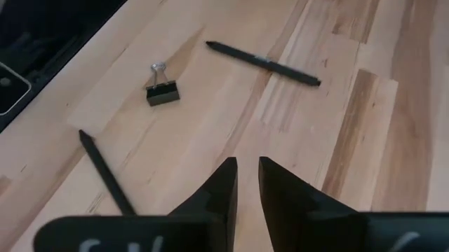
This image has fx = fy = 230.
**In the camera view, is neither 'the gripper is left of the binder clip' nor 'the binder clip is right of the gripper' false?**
no

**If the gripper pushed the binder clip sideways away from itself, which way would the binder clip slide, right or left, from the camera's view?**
left

